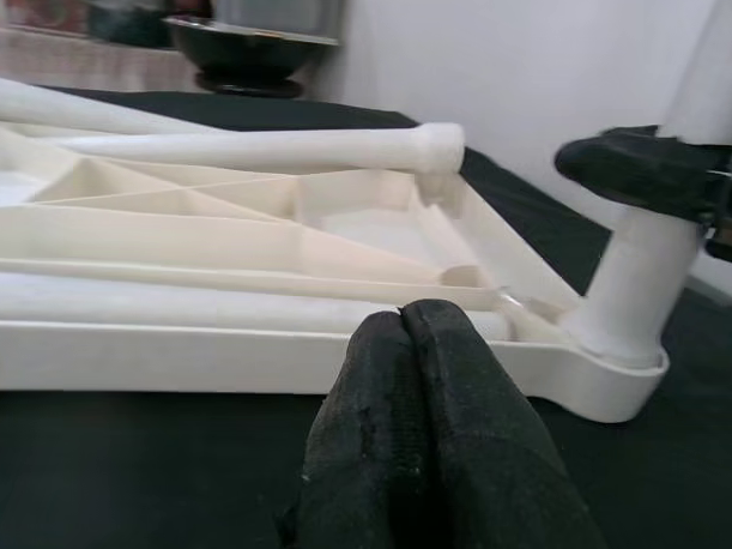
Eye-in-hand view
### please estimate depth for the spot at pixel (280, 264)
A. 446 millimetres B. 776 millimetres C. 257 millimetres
C

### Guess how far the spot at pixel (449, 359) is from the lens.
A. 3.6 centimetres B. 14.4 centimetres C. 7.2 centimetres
C

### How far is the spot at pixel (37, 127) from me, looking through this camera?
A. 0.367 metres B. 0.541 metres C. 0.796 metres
A

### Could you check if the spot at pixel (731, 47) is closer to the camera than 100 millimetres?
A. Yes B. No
B

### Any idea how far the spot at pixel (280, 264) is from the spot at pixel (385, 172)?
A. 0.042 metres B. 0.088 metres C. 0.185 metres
C

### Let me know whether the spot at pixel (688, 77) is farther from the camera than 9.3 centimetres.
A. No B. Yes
B

